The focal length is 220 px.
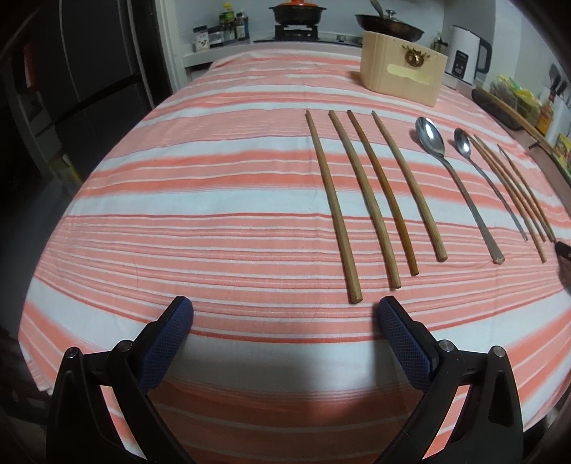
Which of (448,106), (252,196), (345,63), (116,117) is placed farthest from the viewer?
(116,117)

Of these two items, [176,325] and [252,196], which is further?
[252,196]

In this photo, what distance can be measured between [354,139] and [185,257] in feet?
0.65

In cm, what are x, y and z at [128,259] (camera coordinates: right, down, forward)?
(-11.1, 1.7, 12.9)

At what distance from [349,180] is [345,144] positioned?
0.182 ft

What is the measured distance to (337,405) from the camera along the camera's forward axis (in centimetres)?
7.9

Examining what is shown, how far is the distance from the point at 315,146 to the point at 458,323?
7.47 inches

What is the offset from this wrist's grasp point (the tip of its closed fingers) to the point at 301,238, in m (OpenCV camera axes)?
(0.011, -0.034, 0.007)

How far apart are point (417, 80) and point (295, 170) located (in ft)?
1.18

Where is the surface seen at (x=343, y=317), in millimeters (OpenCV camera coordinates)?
(32, 43, 107)

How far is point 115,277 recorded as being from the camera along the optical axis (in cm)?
12.0

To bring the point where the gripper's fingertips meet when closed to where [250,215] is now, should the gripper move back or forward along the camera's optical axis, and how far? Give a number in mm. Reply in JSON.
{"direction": "forward", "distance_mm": 19}

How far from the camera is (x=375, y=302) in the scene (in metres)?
0.11

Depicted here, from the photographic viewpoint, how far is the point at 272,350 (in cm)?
9.8

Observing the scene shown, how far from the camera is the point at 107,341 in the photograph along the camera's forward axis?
0.09 meters

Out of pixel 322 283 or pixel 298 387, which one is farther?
pixel 322 283

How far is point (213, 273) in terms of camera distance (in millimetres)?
124

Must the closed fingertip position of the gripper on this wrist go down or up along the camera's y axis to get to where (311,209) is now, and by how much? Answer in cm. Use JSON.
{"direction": "up", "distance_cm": 5.4}

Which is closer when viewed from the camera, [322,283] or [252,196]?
[322,283]

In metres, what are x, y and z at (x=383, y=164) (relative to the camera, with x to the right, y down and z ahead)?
(0.095, -0.068, 0.185)

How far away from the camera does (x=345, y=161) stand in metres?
0.18

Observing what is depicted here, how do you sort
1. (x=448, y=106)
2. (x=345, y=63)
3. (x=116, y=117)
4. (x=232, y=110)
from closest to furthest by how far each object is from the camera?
(x=232, y=110) → (x=448, y=106) → (x=345, y=63) → (x=116, y=117)

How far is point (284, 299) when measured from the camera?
0.376 feet

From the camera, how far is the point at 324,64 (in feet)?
1.52

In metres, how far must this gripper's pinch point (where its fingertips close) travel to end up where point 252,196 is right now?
0.07

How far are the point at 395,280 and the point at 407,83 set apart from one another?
1.320 feet

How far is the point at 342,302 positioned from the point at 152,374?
98 millimetres
